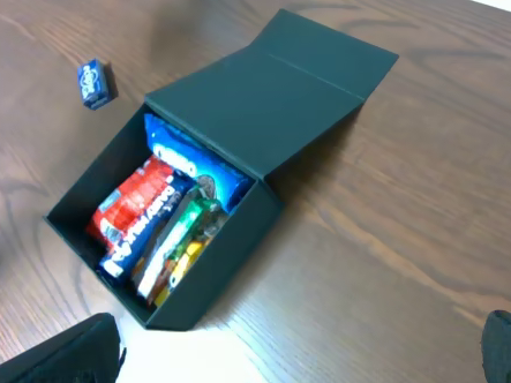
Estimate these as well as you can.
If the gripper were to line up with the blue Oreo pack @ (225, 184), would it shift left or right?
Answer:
Left.
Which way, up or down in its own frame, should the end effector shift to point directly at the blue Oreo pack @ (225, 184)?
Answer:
Down.
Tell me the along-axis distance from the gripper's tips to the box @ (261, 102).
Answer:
38.9 centimeters.
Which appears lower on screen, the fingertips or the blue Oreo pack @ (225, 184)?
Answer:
The fingertips.
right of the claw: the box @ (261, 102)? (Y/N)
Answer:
N.
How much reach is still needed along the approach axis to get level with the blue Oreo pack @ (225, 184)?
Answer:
28.2 centimeters.
